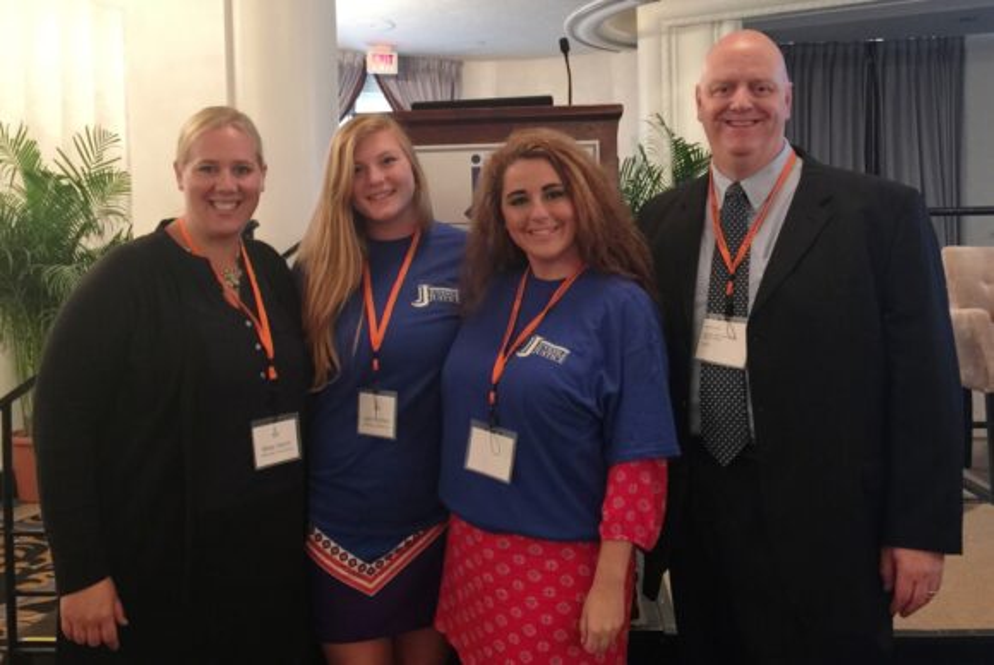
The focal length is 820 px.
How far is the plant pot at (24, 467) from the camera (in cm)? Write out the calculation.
Endpoints: (21, 431), (28, 503)
Real span ≈ 38.9 cm
Span in the image = √((28 − 21)² + (503 − 431)²) = 72 px
Distance = focal length × real span / span in the image = 820 × 38.9 / 72 = 443.0 cm
